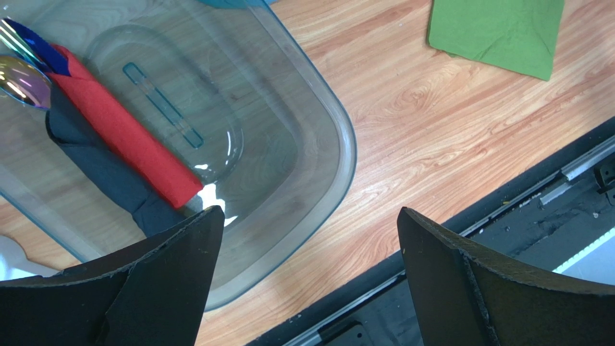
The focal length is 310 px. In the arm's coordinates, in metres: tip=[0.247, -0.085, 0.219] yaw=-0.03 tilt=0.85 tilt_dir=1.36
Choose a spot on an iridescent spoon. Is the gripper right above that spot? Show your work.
Iridescent spoon: at (24, 82)
Going straight down, the gripper lands at: (273, 183)
Offset right in the picture: about -0.224 m
Offset up in the picture: about 0.093 m
Picture right, in the arm's axes = (cos(yaw), sin(yaw)) = (cos(-0.03), sin(-0.03)) = (1.000, -0.030)
Picture up, in the arm's axes = (-sin(yaw), cos(yaw)) = (0.030, 1.000)
Move = offset right * picture right + offset up * picture up = -0.224 * (1.000, -0.030) + 0.093 * (0.030, 1.000) = (-0.221, 0.100) m
New position = tip + move = (0.247, -0.085) + (-0.221, 0.100) = (0.026, 0.015) m
Length of the move = sqrt((-0.221)^2 + 0.100^2) = 0.243 m
Lined up (within 0.02 m)? 0.243 >= 0.02, so no
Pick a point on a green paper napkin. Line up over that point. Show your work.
Green paper napkin: at (496, 31)
Going straight down, the gripper lands at: (273, 183)
Offset right in the picture: about 0.286 m
Offset up in the picture: about 0.198 m
Picture right, in the arm's axes = (cos(yaw), sin(yaw)) = (cos(-0.03), sin(-0.03)) = (1.000, -0.030)
Picture up, in the arm's axes = (-sin(yaw), cos(yaw)) = (0.030, 1.000)
Move = offset right * picture right + offset up * picture up = 0.286 * (1.000, -0.030) + 0.198 * (0.030, 1.000) = (0.292, 0.189) m
New position = tip + move = (0.247, -0.085) + (0.292, 0.189) = (0.539, 0.104) m
Length of the move = sqrt(0.292^2 + 0.189^2) = 0.348 m
Lined up already (within 0.02 m)? 0.348 >= 0.02, so no
